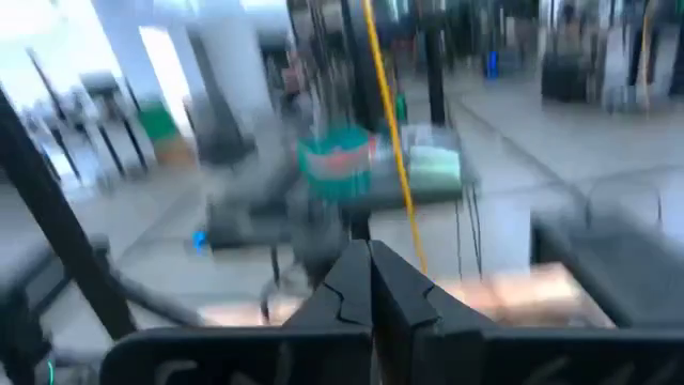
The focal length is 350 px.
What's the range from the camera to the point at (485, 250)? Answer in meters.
Approx. 1.931 meters.
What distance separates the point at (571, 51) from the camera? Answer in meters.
Approx. 3.654 meters.
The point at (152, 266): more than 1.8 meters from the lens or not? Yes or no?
Yes.
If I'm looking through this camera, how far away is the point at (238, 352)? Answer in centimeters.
Approx. 3.5 centimeters.
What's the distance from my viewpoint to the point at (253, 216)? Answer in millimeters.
Approx. 991 millimeters.
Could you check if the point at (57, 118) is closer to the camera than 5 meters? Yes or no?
Yes.
